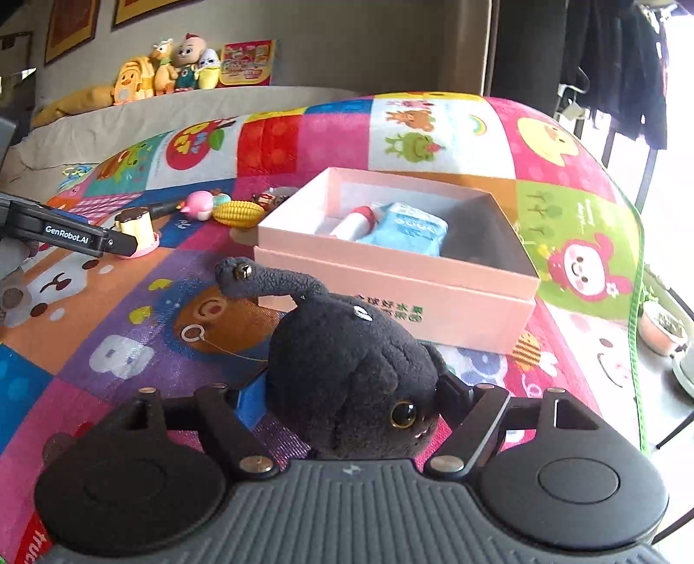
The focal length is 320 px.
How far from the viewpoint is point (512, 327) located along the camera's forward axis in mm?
205

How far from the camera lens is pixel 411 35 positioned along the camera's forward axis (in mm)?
921

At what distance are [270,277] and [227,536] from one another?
9.9 centimetres

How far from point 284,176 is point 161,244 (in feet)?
0.652

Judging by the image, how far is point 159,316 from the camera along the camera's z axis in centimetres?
22.2

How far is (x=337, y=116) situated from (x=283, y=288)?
0.384 m

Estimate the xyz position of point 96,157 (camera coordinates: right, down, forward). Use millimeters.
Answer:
(-1220, -641, 1096)

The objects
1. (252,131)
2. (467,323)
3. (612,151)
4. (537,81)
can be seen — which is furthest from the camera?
(612,151)

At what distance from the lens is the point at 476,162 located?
0.388m

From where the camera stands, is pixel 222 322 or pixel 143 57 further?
pixel 143 57

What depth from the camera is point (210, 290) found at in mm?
257

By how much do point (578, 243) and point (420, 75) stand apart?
0.970m

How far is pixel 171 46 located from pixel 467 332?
1.687 meters

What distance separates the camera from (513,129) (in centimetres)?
40.7

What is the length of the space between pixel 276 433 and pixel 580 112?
5.180ft

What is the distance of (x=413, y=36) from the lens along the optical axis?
0.921 m

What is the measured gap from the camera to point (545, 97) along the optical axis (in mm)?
728

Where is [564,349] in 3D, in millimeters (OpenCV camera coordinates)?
(192, 52, 243)

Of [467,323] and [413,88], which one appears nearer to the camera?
[467,323]

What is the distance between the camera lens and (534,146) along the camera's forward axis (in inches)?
15.42

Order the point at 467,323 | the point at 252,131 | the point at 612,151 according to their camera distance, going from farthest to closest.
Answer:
the point at 612,151 > the point at 252,131 > the point at 467,323

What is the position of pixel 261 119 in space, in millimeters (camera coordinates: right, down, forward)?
(-139, -266, 440)

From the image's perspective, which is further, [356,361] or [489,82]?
[489,82]
